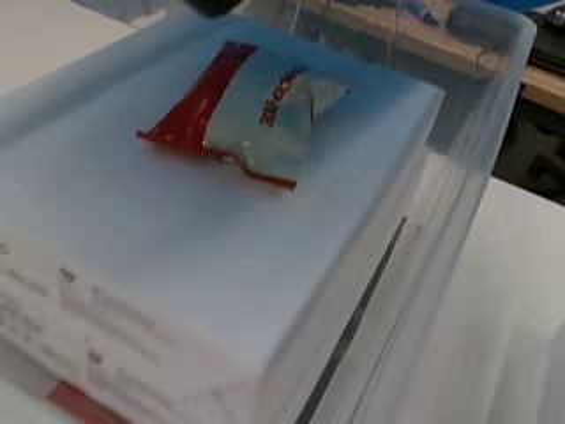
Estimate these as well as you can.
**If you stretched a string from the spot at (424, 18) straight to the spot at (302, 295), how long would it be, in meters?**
0.289m

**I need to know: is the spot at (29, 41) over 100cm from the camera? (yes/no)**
no

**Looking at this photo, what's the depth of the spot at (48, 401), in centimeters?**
28.5cm

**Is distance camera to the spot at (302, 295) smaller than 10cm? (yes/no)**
no

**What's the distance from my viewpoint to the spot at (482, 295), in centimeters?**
47.0cm

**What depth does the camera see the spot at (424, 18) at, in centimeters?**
42.7cm

